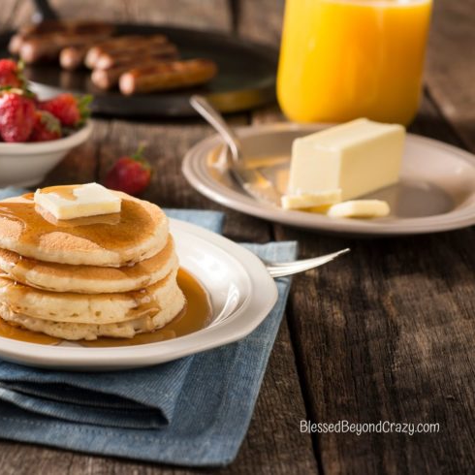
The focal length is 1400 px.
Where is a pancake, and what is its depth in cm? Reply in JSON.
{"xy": [71, 302], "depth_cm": 69.9}
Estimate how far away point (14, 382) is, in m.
0.683
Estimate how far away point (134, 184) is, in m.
0.961
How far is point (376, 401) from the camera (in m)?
0.709
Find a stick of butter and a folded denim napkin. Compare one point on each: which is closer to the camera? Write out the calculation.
Stick of butter: pixel (347, 159), depth ≈ 92.4 cm
Folded denim napkin: pixel (52, 398), depth ≈ 67.8 cm
Compare the depths: 67.8 < 92.4
Answer: folded denim napkin
